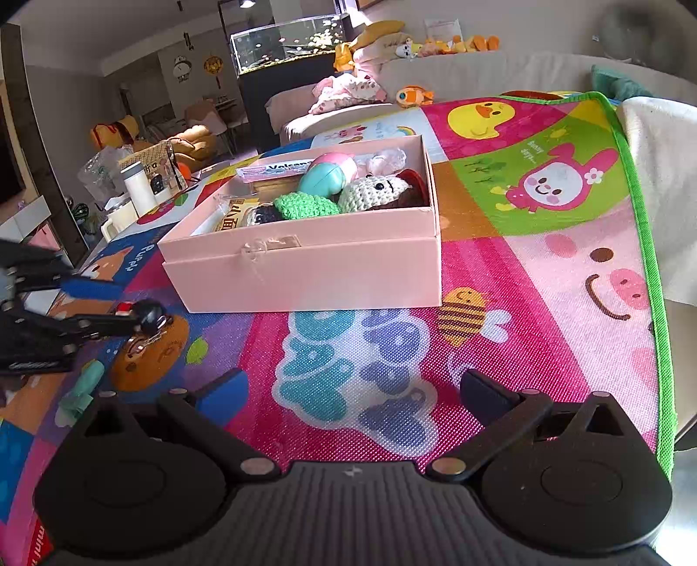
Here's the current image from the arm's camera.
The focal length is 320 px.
### What's the camera's distance to the spot at pixel (130, 372), in m?
0.205

### Depth of the white bottle near (140, 186) from the viewer, in m?
0.690

### Give me the range from the camera to the spot at pixel (181, 65). In m, please.
3.977

### Depth of the keychain near (147, 314) from the viewer, in m?
0.218

### Please compare the spot at pixel (319, 399) and the spot at pixel (478, 183) and say which is nearer to the camera.
spot at pixel (319, 399)

